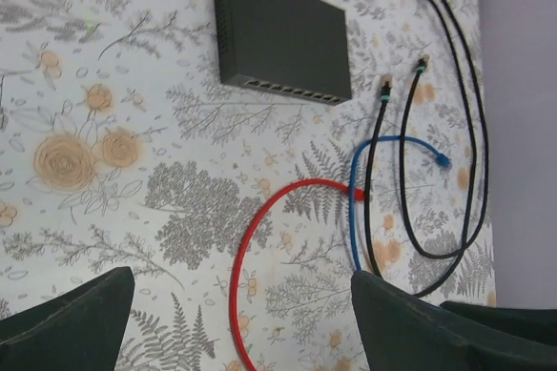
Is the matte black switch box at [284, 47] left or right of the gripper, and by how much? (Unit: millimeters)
Maybe 38mm right.
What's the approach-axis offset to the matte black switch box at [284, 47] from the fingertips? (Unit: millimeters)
280mm.
